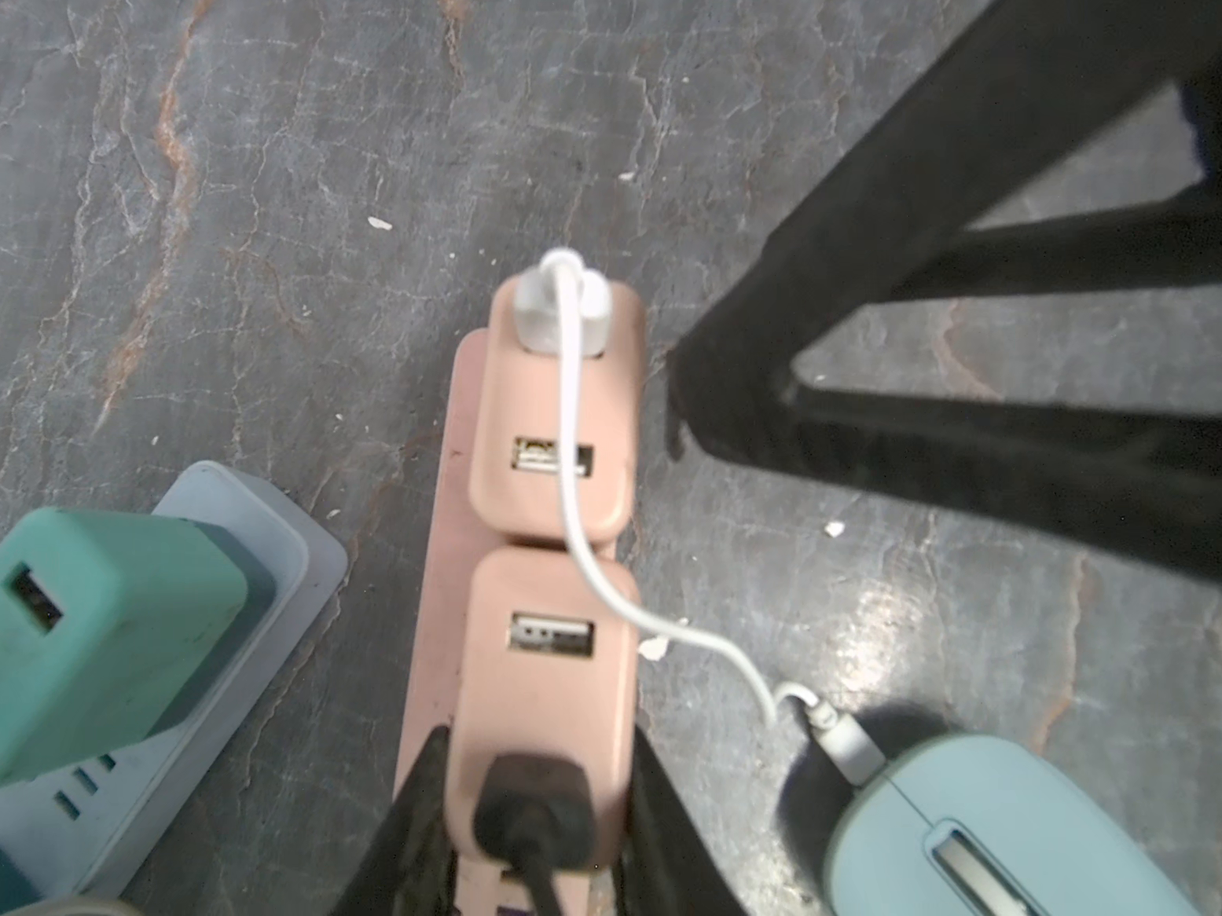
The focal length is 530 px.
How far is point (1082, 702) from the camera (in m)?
0.131
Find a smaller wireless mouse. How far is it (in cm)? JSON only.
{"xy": [970, 832], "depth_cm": 11.0}
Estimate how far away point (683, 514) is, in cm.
15.0
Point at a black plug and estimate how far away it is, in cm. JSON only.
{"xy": [534, 812], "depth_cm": 6.1}
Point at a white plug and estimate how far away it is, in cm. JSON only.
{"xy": [534, 305], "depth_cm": 7.4}
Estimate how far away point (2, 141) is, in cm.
20.2
